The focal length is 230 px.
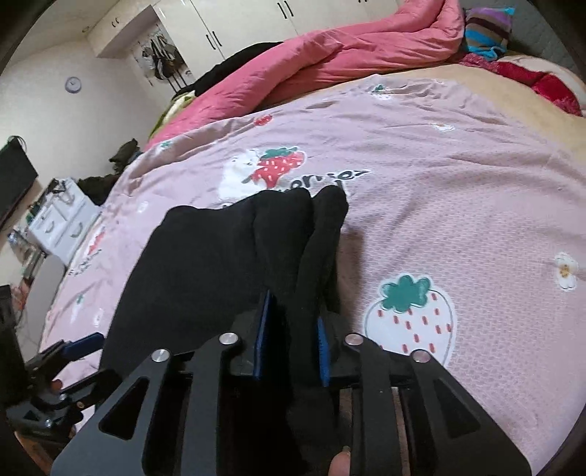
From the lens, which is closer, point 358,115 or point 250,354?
point 250,354

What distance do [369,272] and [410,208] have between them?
65 mm

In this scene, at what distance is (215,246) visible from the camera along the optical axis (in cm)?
16.7

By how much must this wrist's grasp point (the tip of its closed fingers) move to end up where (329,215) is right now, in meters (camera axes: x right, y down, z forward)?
(0.023, -0.052, 0.009)

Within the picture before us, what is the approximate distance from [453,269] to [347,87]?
1.824 feet

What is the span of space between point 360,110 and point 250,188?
242mm

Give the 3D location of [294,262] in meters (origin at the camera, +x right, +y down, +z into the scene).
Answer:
(0.002, 0.012, 0.123)

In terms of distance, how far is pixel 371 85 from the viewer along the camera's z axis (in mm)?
410

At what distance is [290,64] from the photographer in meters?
0.551

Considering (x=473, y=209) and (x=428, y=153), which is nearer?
(x=473, y=209)

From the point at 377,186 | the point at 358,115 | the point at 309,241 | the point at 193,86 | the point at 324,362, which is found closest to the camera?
the point at 324,362

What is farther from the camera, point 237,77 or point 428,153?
point 237,77

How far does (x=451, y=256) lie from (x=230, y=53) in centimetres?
259.9

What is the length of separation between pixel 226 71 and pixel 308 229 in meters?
0.898

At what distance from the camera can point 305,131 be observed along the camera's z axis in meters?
0.352

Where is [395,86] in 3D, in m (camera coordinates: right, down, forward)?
(0.223, -0.329, 0.361)

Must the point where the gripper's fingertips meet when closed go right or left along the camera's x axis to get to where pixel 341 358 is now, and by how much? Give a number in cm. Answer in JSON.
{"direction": "right", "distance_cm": 1.7}

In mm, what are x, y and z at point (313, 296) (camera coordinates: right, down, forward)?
(11, 27, 107)

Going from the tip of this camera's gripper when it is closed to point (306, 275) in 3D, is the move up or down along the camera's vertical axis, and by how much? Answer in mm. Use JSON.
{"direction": "up", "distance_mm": 18}

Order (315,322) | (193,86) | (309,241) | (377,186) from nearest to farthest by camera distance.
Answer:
1. (315,322)
2. (309,241)
3. (377,186)
4. (193,86)

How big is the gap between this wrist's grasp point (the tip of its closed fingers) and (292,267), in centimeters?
2.3

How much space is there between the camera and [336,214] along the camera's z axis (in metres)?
0.140

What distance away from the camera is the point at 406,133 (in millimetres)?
242

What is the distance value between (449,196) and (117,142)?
113.22 inches

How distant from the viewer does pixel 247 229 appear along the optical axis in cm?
15.5

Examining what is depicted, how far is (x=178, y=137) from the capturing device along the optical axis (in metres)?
0.519

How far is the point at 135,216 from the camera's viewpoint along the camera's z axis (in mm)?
412
